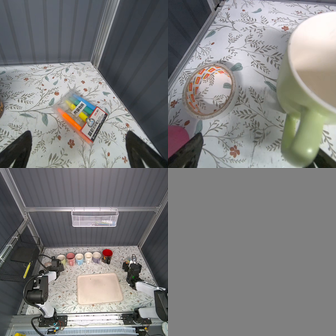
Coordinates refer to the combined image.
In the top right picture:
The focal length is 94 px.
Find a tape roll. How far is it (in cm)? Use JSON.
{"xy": [209, 90], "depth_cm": 17.7}
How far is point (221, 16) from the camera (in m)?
0.26
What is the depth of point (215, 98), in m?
0.17
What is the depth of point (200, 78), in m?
0.18
